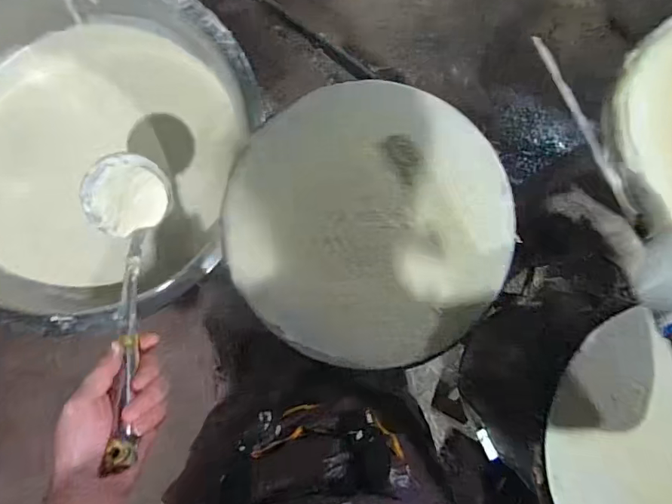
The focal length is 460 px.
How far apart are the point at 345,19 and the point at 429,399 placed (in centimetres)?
141.3

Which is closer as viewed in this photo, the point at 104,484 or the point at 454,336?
the point at 104,484

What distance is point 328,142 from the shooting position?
59.5 cm

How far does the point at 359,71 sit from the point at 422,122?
0.985 m

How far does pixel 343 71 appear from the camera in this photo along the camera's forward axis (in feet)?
4.969

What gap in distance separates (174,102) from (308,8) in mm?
1155

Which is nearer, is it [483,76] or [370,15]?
[483,76]

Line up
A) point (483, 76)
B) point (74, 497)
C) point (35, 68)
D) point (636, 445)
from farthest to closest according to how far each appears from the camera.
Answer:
point (483, 76)
point (35, 68)
point (636, 445)
point (74, 497)

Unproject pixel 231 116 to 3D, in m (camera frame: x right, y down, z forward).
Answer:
(-0.180, -0.238, 0.802)

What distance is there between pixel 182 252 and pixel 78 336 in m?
0.193

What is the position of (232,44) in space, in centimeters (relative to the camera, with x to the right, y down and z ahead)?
(-15.8, -32.3, 70.8)

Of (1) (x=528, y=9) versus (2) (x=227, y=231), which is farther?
(1) (x=528, y=9)

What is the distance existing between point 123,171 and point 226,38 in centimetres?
29.5

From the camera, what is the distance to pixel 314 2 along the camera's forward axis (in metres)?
1.717

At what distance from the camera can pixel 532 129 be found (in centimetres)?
145.8

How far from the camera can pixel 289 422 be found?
2.164 feet

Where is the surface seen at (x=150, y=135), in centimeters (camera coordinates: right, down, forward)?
(-31.8, -20.4, 81.2)

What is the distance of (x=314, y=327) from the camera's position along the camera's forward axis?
2.031ft

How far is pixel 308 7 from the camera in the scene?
5.660ft

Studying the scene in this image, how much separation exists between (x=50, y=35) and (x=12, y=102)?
0.440 feet

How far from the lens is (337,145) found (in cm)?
59.8

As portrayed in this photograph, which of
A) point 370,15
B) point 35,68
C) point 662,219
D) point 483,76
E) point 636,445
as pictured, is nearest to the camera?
point 662,219

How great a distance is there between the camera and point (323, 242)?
615mm
